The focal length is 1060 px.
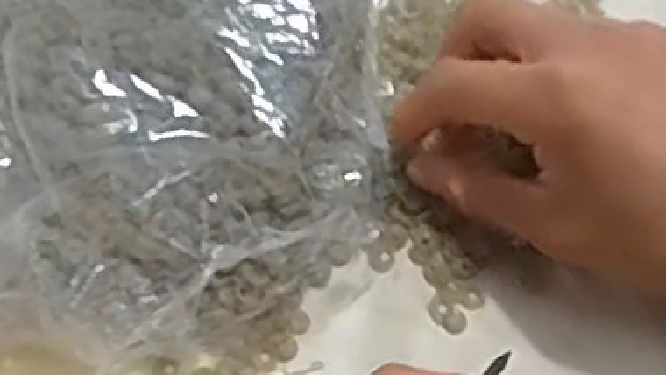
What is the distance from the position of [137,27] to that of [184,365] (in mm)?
124

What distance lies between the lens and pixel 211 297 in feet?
1.23

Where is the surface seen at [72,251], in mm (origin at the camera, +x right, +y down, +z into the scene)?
(-87, 21, 366)

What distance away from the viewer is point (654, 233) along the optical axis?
318mm

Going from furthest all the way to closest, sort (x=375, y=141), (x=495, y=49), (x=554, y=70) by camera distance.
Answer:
(x=375, y=141)
(x=495, y=49)
(x=554, y=70)

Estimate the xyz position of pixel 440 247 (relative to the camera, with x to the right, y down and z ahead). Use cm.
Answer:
(3.9, 2.2, 38.5)

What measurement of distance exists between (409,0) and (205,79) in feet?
0.31

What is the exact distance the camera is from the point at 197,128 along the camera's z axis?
1.252 ft

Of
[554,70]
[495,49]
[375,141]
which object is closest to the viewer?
[554,70]

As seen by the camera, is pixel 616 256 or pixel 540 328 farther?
pixel 540 328

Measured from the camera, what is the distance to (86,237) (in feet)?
1.22

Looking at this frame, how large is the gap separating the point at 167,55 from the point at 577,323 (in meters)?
0.18

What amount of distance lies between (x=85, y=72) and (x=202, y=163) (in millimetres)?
57

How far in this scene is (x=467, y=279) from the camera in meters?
0.38

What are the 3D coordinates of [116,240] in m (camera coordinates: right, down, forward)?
(-0.074, 0.018, 0.374)

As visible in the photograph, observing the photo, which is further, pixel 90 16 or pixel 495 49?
pixel 90 16

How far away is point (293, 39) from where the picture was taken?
0.39 metres

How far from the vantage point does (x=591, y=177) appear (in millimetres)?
320

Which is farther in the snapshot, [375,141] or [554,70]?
[375,141]

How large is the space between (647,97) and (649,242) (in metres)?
0.04

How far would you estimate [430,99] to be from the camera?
0.35 metres

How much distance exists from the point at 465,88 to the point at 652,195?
6.6 centimetres

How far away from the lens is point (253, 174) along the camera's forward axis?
14.87 inches
